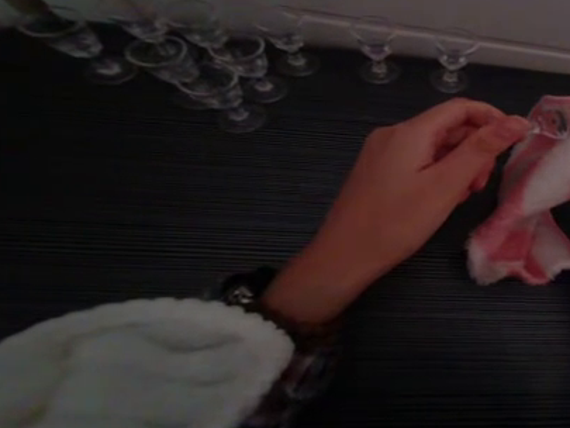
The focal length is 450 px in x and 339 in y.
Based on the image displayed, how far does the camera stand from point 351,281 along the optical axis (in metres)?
0.203

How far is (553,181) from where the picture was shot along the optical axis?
184 millimetres

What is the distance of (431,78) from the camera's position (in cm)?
32.8

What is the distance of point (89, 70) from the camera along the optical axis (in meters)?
0.382

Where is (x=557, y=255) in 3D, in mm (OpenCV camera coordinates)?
(138, 37, 223)

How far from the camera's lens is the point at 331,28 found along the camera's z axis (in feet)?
0.971

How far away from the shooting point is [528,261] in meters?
0.233

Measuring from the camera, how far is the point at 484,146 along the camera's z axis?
0.590 feet

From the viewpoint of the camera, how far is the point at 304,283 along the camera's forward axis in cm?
20.5

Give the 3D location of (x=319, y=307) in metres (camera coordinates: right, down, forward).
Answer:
(0.014, 0.049, 0.207)

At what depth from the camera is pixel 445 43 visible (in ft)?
0.883
